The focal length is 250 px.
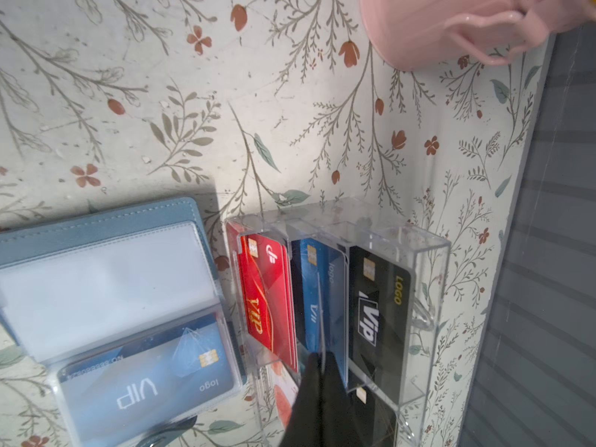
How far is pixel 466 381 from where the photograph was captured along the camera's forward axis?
1.238 feet

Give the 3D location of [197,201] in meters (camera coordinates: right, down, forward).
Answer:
(-0.064, -0.013, 0.170)

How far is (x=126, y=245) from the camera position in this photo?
5.88 inches

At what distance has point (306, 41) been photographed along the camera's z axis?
0.534 ft

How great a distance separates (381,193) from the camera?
0.713ft

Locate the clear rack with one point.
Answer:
(398, 232)

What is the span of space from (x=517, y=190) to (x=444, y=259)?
14.5 cm

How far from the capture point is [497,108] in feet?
0.775

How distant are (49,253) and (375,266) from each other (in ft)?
0.550

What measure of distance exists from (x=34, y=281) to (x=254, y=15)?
179mm

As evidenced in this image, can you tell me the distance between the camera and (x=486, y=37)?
0.118 metres

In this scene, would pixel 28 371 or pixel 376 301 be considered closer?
pixel 376 301

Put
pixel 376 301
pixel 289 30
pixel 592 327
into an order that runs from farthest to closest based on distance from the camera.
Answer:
pixel 592 327
pixel 289 30
pixel 376 301

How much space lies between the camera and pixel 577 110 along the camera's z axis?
0.254 m

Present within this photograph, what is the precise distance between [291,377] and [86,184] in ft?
0.565

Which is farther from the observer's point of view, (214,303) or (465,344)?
(465,344)

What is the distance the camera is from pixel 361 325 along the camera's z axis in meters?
0.155

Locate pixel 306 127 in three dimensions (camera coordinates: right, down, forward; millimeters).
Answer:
(7, -64, 179)
